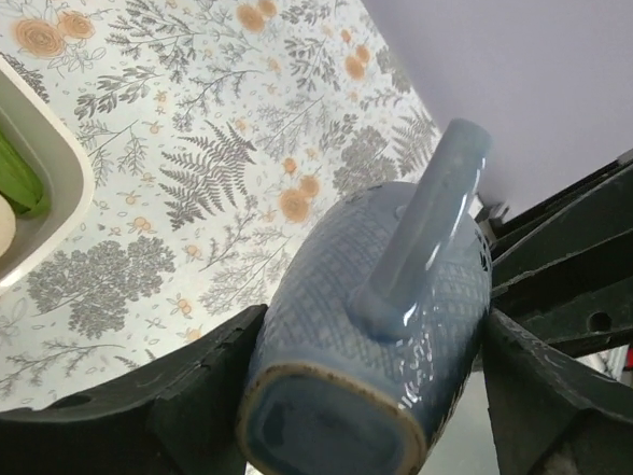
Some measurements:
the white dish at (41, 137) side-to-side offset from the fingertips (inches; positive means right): -11.1
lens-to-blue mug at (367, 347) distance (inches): 3.9
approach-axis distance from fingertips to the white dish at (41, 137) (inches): 9.6
